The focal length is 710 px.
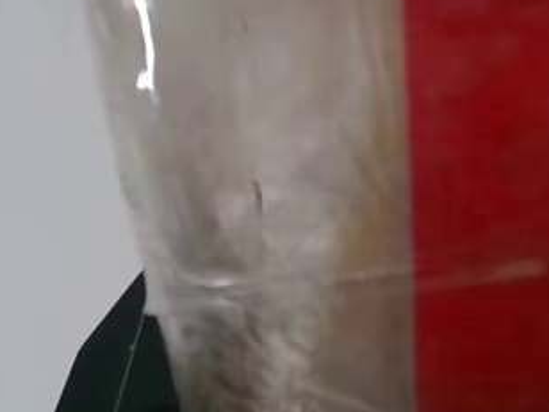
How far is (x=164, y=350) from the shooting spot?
74mm

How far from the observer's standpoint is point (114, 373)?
0.07 meters

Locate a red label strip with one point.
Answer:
(516, 125)

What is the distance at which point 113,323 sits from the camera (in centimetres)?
7.5

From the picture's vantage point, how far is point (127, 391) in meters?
0.07

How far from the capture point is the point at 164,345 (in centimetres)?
7.5
